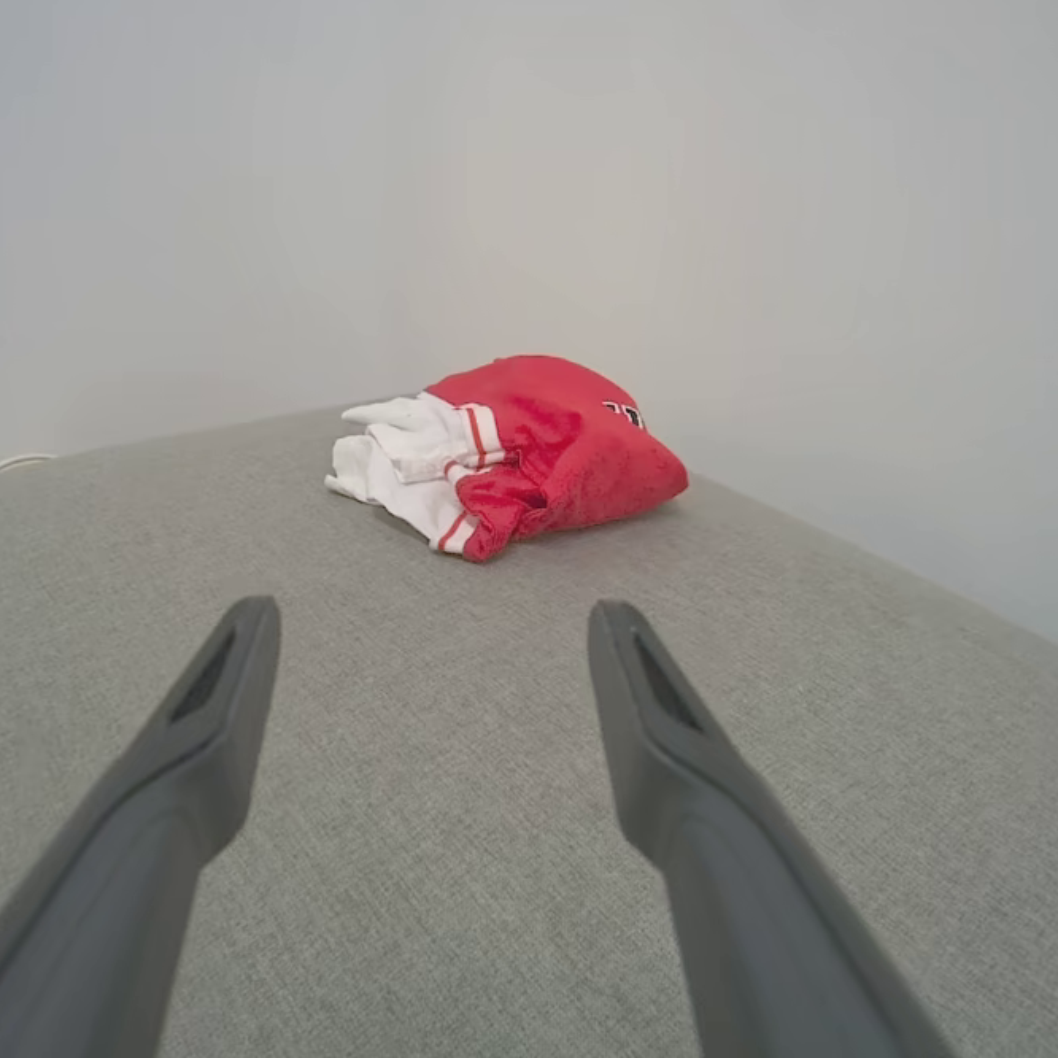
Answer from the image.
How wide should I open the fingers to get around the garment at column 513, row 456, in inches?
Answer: 6.4 in
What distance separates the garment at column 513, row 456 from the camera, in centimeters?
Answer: 42.3 cm
